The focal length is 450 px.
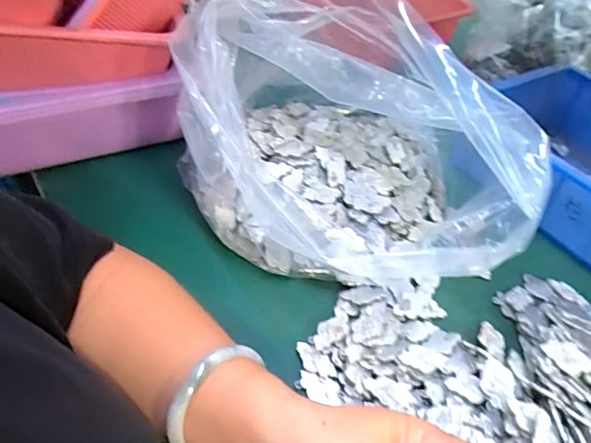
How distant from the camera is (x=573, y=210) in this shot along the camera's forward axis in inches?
16.48

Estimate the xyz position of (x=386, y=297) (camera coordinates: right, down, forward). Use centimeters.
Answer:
(8.1, 6.8, 38.9)

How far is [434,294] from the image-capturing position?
39.8 centimetres

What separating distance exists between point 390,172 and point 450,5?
0.39m

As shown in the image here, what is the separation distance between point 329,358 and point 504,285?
0.18 m

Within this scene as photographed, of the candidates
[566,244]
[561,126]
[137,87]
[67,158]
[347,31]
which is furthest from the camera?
[561,126]

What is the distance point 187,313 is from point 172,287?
0.99 inches

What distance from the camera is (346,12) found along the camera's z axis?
0.39 metres

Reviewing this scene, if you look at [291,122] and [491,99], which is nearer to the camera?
[491,99]

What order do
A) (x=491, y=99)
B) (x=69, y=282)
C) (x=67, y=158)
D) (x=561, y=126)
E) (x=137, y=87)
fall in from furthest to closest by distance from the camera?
(x=561, y=126)
(x=67, y=158)
(x=137, y=87)
(x=491, y=99)
(x=69, y=282)

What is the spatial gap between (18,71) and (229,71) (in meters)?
0.20

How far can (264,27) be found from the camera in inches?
15.62

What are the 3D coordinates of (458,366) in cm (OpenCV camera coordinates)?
(12.8, 11.4, 33.5)

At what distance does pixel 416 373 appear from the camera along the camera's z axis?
33.0 cm

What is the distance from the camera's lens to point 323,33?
15.72 inches

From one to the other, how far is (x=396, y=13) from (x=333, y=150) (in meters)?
0.14

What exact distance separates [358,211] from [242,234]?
0.362 feet

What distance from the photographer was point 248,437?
21.9 cm

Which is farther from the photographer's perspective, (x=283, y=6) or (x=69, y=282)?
(x=283, y=6)

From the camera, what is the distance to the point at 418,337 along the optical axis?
36.0cm

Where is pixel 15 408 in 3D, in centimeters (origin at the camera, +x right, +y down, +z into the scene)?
(-10.1, 6.8, 17.0)

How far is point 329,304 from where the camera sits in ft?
1.28

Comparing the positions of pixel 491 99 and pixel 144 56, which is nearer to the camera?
pixel 491 99
